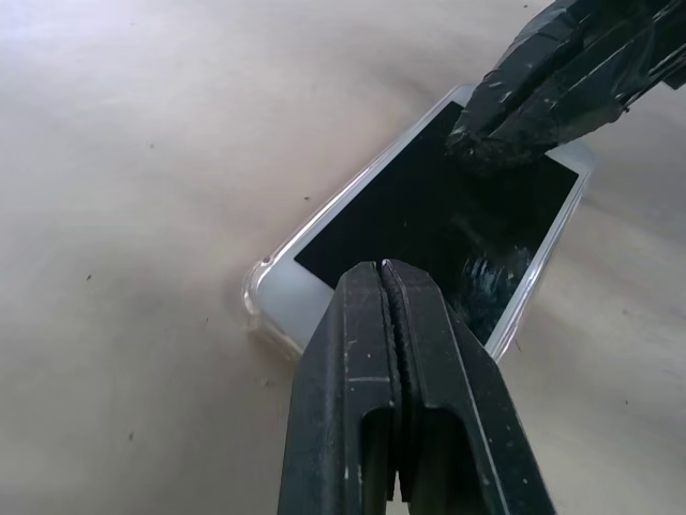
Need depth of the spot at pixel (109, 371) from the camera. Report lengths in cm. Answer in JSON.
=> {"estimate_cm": 9.4}
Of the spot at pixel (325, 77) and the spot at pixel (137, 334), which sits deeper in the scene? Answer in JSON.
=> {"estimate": "spot at pixel (325, 77)"}
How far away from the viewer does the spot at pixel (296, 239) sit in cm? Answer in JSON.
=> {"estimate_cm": 11.8}
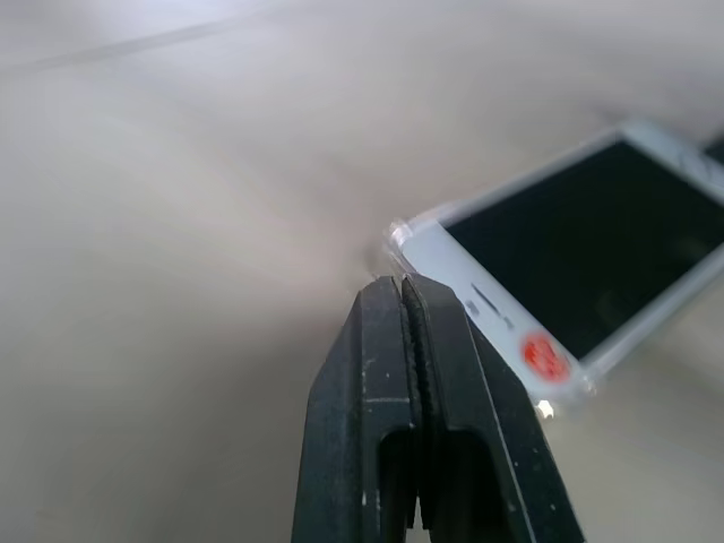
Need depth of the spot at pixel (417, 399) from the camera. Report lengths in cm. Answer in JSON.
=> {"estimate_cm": 6.1}
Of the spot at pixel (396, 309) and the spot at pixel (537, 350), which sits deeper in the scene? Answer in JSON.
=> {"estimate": "spot at pixel (537, 350)"}
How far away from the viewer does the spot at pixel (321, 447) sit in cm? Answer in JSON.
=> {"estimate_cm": 5.7}
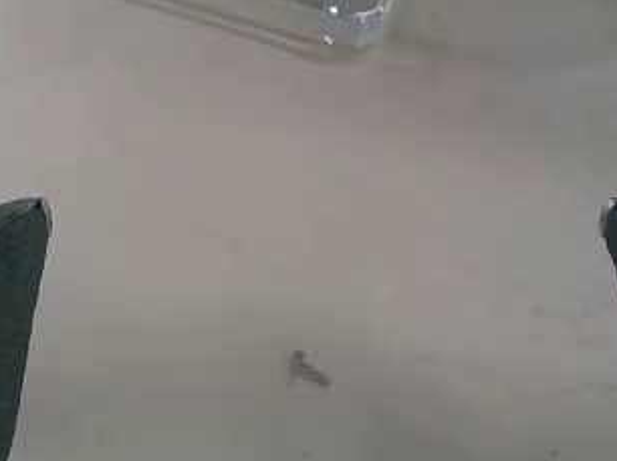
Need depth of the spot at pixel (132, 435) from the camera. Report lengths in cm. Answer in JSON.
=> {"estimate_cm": 13.2}
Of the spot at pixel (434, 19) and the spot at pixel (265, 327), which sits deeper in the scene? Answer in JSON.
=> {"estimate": "spot at pixel (434, 19)"}
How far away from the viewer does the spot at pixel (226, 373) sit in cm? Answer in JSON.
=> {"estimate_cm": 14.2}
